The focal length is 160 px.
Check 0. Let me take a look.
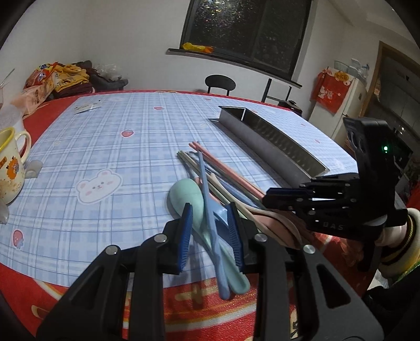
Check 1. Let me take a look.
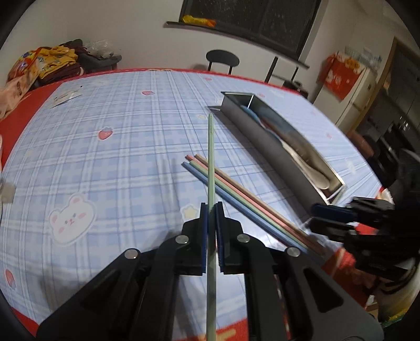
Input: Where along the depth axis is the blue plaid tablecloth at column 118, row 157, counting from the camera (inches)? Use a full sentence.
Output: In camera coordinates, the blue plaid tablecloth at column 118, row 157 has a depth of 7.4 inches.
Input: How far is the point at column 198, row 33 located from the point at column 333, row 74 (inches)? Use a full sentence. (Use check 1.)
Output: Measured in 3D, the distance from the point at column 198, row 33 to the point at column 333, row 74 is 62.6 inches.
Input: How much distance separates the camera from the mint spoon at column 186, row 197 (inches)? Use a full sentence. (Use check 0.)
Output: Relative to the camera, the mint spoon at column 186, row 197 sits at a depth of 6.6 inches.
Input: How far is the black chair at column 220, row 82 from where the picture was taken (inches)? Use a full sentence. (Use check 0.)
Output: The distance between the lens and the black chair at column 220, row 82 is 45.3 inches.
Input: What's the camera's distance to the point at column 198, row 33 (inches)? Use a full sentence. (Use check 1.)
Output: Seen from the camera, the point at column 198, row 33 lies at a depth of 35.5 inches.
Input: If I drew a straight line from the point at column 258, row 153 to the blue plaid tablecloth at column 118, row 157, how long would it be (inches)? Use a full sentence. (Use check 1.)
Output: The distance separating the point at column 258, row 153 and the blue plaid tablecloth at column 118, row 157 is roughly 8.5 inches.
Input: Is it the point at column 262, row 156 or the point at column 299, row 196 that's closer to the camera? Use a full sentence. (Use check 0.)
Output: Between the point at column 262, row 156 and the point at column 299, row 196, the one closer to the camera is the point at column 299, row 196.
